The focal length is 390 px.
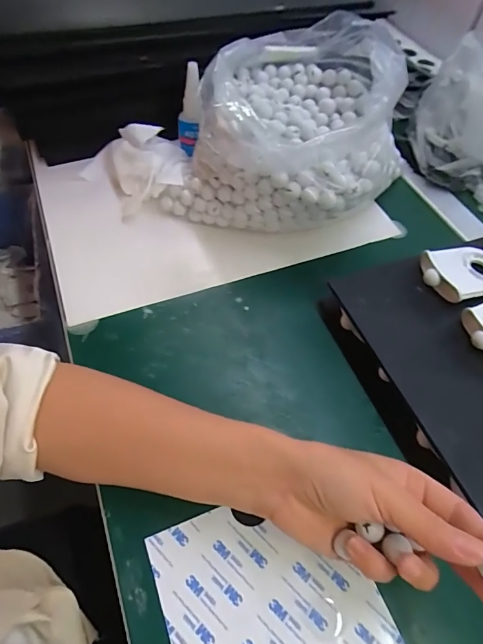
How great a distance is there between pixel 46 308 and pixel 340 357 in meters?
0.555

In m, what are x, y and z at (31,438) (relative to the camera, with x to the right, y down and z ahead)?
(-0.136, 0.076, 0.254)

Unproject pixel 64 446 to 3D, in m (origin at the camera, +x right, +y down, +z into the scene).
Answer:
(-0.113, 0.080, 0.250)

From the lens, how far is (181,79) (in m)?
0.473

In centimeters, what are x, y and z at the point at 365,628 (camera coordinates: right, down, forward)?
(8.0, 19.9, 25.0)

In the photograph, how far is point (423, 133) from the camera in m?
0.516

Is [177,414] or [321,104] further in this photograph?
[321,104]

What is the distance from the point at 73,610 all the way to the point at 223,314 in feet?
1.069

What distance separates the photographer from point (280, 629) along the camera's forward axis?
24.7 cm

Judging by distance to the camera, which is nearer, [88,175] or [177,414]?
[177,414]

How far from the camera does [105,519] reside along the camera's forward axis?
10.94 inches

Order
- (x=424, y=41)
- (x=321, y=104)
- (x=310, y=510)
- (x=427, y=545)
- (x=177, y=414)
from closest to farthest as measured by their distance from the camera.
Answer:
1. (x=427, y=545)
2. (x=310, y=510)
3. (x=177, y=414)
4. (x=321, y=104)
5. (x=424, y=41)

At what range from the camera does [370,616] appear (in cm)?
25.4

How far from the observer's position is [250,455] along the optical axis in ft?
0.779

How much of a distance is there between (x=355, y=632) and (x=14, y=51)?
23.48 inches

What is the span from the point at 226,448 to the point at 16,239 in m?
0.892

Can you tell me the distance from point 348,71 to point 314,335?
32.7 centimetres

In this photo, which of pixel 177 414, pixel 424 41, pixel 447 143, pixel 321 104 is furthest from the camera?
pixel 424 41

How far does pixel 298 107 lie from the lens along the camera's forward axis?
1.501ft

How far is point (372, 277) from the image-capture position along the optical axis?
1.231ft

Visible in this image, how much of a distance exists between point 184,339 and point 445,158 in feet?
1.406

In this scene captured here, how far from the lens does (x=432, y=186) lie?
54.1 centimetres

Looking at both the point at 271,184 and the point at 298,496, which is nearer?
the point at 298,496
